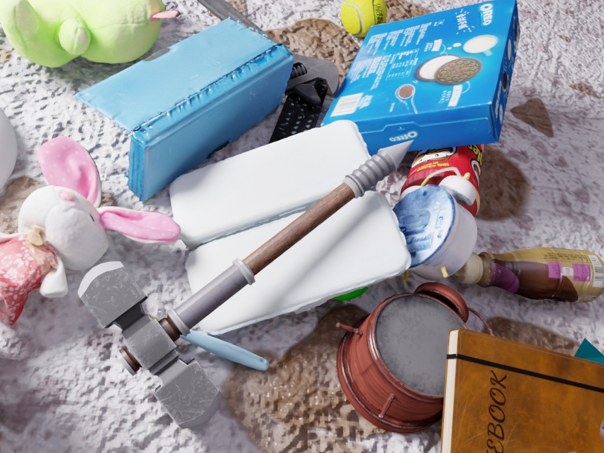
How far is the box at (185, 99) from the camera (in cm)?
65.9
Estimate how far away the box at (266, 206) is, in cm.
57.8
